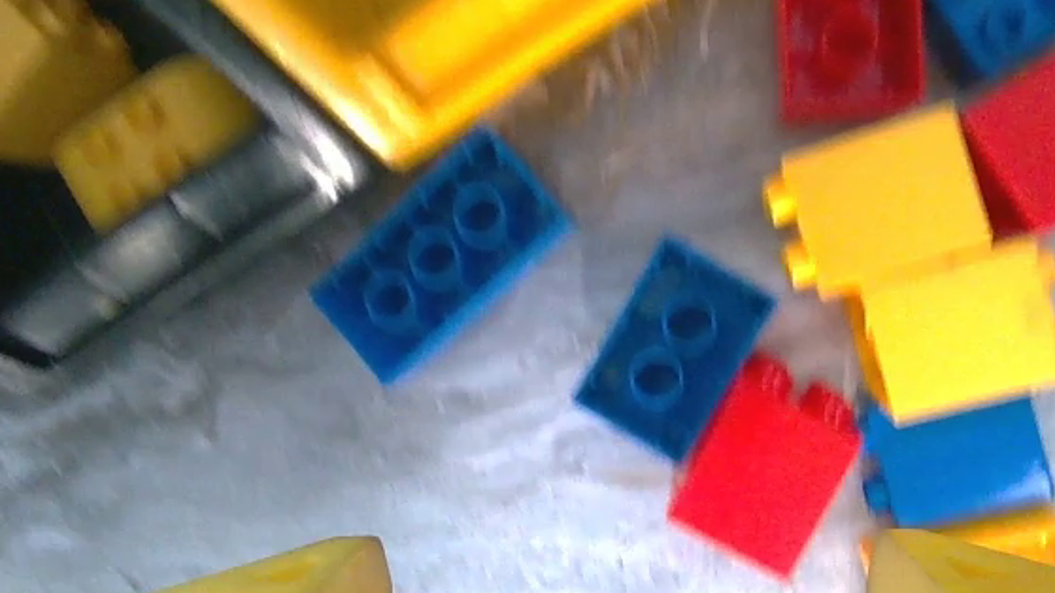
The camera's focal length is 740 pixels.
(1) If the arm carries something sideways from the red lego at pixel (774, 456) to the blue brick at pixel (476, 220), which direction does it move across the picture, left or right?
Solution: Left.
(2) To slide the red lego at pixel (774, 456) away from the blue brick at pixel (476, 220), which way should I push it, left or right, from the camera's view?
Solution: Right.
